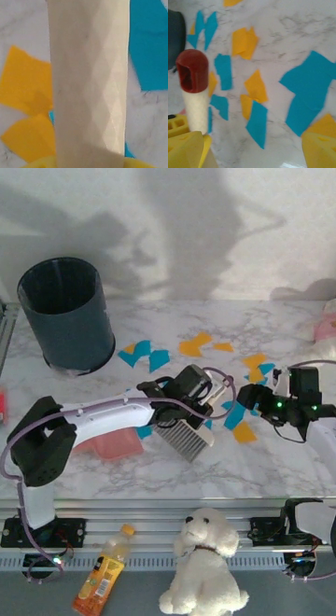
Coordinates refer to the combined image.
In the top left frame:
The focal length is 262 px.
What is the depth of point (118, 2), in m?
0.06
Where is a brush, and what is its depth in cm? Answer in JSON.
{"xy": [89, 33], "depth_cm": 6.1}
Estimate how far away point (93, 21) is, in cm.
6.0
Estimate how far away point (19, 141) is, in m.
0.18
